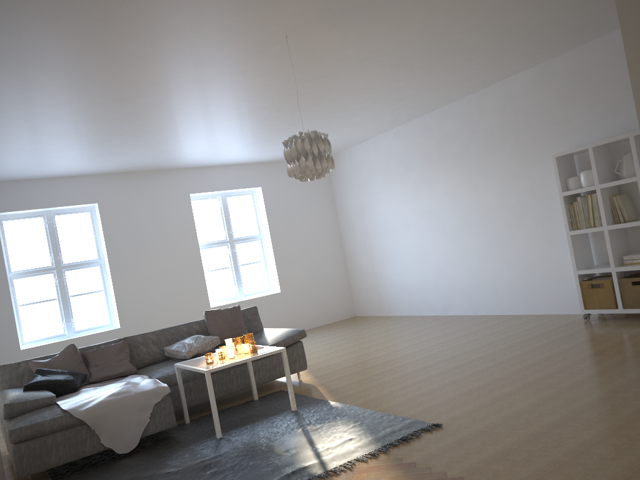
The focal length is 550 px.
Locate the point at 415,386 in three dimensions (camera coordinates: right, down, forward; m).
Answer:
(0.77, 1.10, 4.43)

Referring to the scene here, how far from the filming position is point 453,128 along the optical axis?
721 centimetres

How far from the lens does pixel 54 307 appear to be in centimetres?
729

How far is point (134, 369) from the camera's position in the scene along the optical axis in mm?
5014

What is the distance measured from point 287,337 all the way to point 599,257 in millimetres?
3384

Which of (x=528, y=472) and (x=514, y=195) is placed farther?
(x=514, y=195)

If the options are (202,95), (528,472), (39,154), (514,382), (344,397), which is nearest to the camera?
(528,472)

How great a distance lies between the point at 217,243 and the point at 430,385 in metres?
5.02

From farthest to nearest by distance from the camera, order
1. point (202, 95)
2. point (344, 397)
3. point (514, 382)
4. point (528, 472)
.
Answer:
1. point (202, 95)
2. point (344, 397)
3. point (514, 382)
4. point (528, 472)

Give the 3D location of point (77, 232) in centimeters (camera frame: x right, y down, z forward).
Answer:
(-331, -23, 755)

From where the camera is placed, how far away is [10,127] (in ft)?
16.2

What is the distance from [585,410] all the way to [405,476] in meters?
1.22

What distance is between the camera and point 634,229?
5.50 meters

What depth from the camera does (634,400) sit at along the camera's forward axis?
3.25m

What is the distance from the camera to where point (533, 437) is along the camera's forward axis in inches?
118

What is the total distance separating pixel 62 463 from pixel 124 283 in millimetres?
4037

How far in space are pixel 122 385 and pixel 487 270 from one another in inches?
184

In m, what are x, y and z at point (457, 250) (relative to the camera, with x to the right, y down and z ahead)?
(1.85, 0.03, 7.47)

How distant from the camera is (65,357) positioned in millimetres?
4901

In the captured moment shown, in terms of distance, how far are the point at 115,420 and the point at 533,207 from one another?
4932mm

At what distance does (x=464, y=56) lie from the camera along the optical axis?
17.4 ft

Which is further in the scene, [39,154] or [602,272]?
[39,154]
